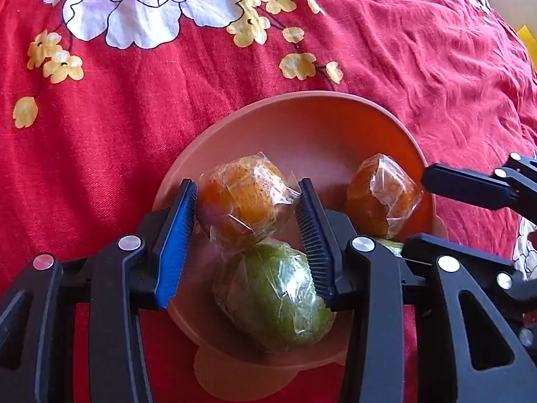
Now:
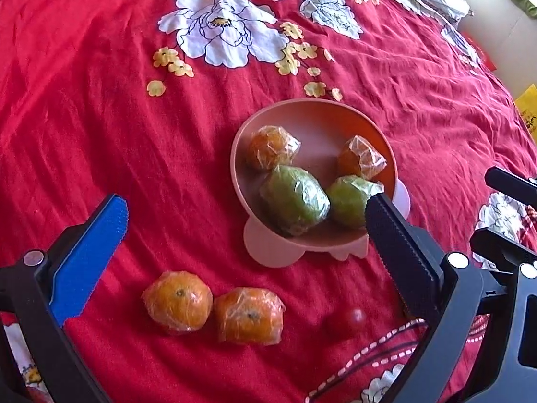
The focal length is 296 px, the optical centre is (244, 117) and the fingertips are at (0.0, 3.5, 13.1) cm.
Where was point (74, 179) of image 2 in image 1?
out of view
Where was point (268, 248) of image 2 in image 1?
[238, 382]
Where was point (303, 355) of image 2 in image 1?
out of view
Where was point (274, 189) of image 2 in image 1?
[241, 307]
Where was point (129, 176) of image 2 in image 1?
[6, 284]
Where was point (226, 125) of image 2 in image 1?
[142, 165]
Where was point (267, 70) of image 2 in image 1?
[213, 42]
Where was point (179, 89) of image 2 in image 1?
[56, 110]
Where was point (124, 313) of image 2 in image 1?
out of view
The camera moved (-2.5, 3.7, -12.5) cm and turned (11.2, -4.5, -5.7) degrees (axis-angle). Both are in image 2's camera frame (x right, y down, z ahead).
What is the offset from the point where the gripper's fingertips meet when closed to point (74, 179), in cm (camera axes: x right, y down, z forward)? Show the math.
Match in image 1: out of view, so can't triangulate
Depth by eye ≈ 19.3 cm
Right of the camera ≈ -12.7 cm
Down from the camera ≈ 4.6 cm
From the fingertips = (right, down, depth) - fingertips = (-12.7, 4.6, 19.3) - (0.0, 3.5, 13.1) = (-12.7, 1.1, 6.2) cm
Would the fingertips close on that exact spot? no
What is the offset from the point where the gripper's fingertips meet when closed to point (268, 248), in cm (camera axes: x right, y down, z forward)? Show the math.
Match in image 1: (238, 382)
Lens distortion: too large to triangulate
Depth by eye ≈ 19.1 cm
Right of the camera ≈ 1.7 cm
Down from the camera ≈ 9.1 cm
From the fingertips = (right, down, depth) - fingertips = (1.7, 9.1, 19.1) - (0.0, 3.5, 13.1) = (1.7, 5.6, 6.0) cm
Would the fingertips close on that exact spot? no
